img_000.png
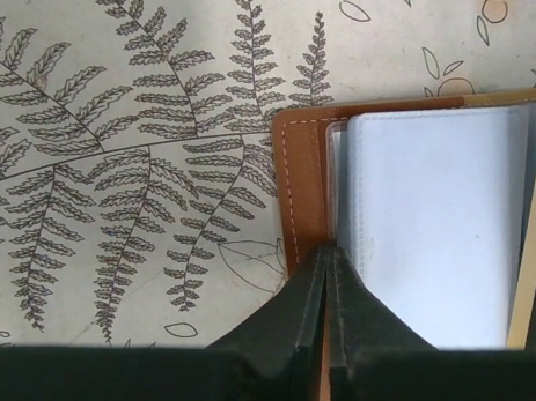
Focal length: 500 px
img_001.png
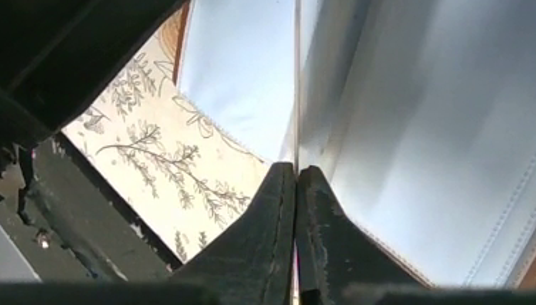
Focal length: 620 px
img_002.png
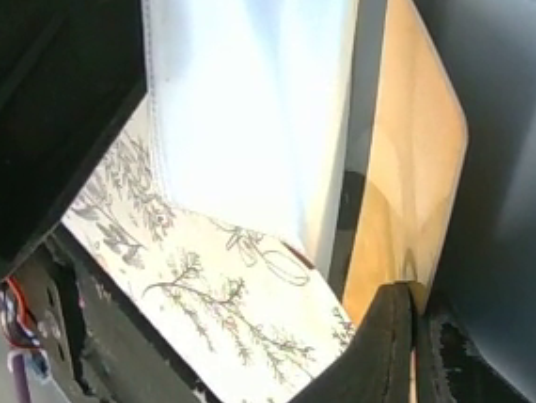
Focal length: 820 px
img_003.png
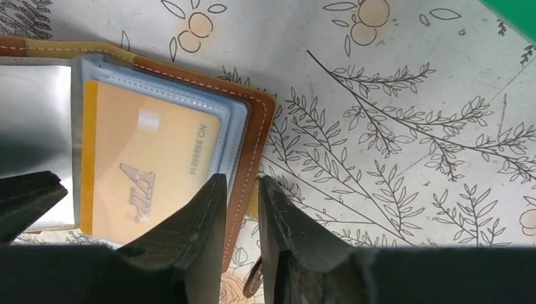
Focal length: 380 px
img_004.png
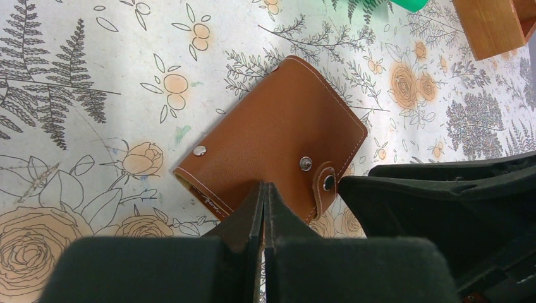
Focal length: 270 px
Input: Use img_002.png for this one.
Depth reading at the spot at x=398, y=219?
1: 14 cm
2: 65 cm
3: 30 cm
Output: 1
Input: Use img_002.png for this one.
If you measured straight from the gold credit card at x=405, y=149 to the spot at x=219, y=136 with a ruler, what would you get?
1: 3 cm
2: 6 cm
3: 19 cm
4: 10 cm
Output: 2
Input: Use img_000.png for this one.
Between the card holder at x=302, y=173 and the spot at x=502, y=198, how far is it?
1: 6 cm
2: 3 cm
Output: 1
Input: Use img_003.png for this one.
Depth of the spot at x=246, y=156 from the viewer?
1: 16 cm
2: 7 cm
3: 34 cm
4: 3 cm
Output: 1
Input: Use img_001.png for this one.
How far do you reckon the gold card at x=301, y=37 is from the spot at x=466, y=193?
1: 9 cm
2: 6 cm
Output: 2
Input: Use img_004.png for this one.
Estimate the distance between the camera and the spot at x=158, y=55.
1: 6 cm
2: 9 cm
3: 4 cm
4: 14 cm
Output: 4
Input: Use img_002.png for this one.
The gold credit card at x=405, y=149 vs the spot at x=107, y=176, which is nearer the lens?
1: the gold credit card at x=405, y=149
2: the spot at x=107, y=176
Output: 1
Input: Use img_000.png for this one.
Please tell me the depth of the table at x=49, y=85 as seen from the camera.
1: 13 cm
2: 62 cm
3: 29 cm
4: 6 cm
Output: 1
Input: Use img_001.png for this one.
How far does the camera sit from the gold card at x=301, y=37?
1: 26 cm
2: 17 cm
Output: 2
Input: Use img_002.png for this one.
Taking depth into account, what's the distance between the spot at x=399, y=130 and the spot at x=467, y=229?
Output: 2 cm
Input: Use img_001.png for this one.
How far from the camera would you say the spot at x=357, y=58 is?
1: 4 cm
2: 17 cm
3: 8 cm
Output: 2
